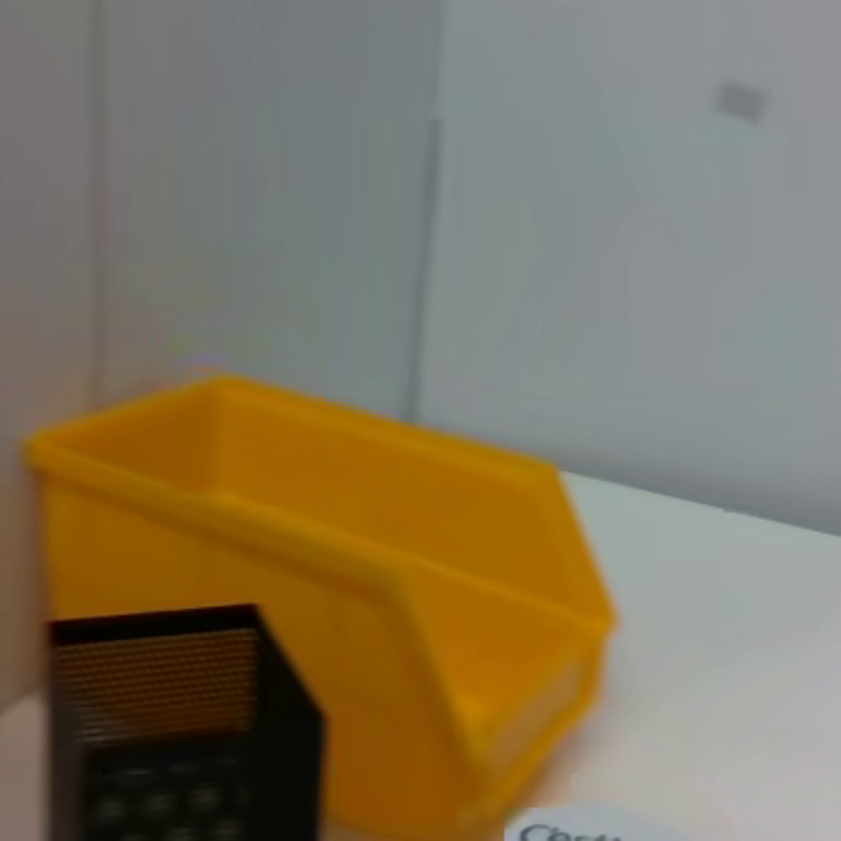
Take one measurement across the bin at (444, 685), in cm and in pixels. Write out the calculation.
Physical span ≈ 24.4 cm
Opposite edges: (44, 533), (596, 685)
Span in pixels = sqrt((596 - 44)^2 + (685 - 533)^2) = 573 px
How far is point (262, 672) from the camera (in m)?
0.425
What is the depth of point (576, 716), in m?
0.527
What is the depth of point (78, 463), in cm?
52.2
